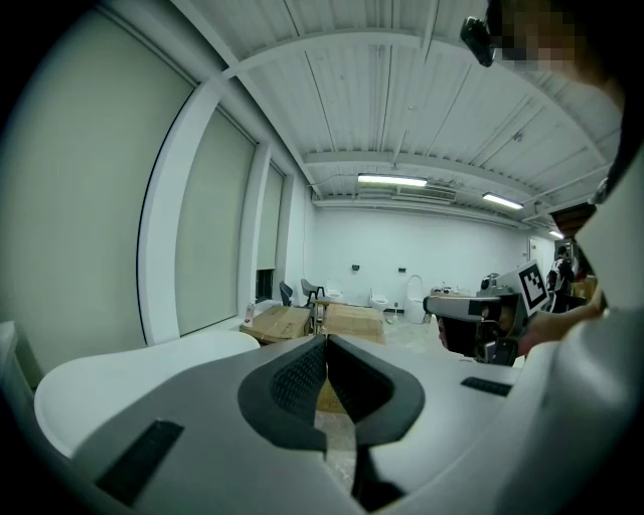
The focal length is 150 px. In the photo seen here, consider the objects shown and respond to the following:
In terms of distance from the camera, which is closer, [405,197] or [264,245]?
[264,245]

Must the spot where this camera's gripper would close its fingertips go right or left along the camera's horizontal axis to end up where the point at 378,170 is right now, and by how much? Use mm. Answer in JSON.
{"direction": "right", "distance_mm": 1056}

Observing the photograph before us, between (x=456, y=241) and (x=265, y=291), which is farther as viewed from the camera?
(x=456, y=241)

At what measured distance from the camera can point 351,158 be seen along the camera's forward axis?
214.8 cm

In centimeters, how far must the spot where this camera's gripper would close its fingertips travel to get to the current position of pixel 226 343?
139.2

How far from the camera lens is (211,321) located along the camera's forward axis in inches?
49.61

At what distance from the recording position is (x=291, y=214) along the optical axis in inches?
99.93

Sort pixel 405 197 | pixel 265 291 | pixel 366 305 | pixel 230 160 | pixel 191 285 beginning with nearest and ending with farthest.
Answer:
pixel 191 285, pixel 230 160, pixel 265 291, pixel 405 197, pixel 366 305

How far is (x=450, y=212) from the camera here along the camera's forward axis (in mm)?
2876

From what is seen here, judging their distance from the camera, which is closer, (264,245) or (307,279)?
(264,245)

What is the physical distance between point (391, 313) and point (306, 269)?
226.0cm

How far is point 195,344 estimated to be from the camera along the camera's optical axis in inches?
33.75

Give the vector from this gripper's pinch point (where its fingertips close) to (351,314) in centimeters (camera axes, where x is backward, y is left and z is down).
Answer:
(-135.3, -27.1, 50.3)

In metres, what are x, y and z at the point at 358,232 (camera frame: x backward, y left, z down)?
(-3.748, -0.880, -0.665)

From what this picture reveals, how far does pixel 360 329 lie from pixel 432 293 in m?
3.037

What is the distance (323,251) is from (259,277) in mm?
1891

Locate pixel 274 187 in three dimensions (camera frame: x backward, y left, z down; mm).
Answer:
(-2285, 811, -1173)

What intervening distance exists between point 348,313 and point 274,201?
2032 mm

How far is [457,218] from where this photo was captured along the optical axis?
126.59 inches

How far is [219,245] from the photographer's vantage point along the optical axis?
136.9 centimetres

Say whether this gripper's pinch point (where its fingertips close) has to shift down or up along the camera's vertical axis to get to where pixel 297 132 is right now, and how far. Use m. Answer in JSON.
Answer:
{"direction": "up", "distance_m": 1.902}

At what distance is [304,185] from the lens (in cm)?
301.7

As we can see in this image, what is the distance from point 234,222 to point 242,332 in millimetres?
1165

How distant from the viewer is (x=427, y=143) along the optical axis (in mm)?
1660

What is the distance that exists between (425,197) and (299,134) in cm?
279.0

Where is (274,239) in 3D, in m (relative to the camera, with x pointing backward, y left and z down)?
(-2.445, 0.825, -0.320)

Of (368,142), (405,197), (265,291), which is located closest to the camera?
(368,142)
